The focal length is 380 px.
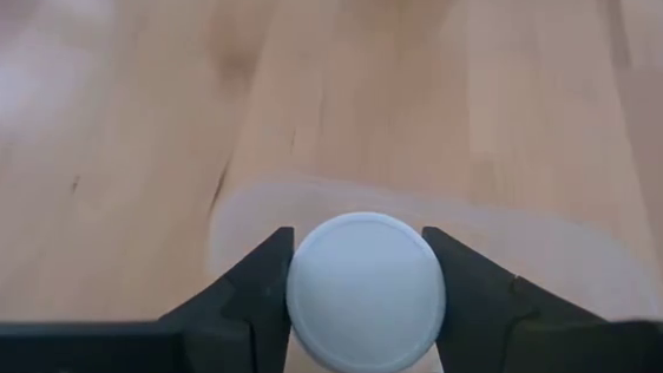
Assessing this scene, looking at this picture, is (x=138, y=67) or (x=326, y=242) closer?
(x=326, y=242)

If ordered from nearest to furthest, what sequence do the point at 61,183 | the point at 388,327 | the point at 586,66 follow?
1. the point at 388,327
2. the point at 61,183
3. the point at 586,66

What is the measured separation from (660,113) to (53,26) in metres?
0.429

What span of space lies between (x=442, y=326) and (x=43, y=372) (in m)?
0.072

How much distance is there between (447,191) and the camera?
22.0 cm

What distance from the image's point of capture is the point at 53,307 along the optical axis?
0.195m

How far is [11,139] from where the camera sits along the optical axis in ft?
0.791

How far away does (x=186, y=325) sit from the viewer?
0.056 meters

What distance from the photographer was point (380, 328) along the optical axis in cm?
8.0

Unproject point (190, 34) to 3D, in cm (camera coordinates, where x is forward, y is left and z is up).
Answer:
(27.8, 10.5, 11.3)

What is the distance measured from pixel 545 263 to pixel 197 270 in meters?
0.184

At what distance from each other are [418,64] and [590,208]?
5.34 inches

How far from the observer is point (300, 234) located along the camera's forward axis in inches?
8.29

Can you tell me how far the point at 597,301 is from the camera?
0.193 metres

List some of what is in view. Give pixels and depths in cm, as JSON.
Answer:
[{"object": "pill bottle", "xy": [367, 293], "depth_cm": 8.2}]

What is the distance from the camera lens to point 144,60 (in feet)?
0.878

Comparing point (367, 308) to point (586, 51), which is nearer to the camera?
point (367, 308)

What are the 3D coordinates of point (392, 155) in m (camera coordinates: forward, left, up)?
(0.231, -0.036, 0.019)
